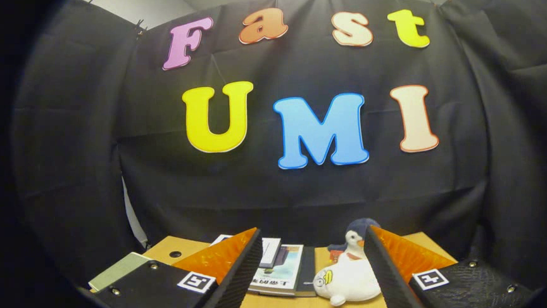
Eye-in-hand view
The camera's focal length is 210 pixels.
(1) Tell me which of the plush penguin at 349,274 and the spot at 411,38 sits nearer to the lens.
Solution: The plush penguin at 349,274.
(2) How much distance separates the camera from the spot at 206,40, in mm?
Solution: That's 859 mm.
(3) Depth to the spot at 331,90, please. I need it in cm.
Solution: Close to 74.4 cm.
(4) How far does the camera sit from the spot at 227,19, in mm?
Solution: Depth: 836 mm.
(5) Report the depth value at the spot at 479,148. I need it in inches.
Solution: That's 20.4 in.
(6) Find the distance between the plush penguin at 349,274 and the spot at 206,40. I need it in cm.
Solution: About 118.9 cm, straight-line.
